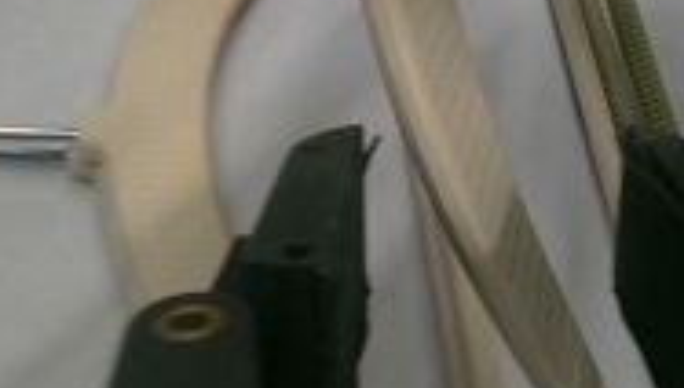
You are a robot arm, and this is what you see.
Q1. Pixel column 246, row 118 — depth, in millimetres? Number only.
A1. 171

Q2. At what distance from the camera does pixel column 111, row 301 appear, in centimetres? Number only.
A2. 14.8

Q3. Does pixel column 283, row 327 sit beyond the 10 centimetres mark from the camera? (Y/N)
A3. N

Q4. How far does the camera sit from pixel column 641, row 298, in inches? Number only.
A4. 3.6

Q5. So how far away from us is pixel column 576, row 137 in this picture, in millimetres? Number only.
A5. 193

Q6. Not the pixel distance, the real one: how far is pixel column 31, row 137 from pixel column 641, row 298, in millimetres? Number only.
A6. 116

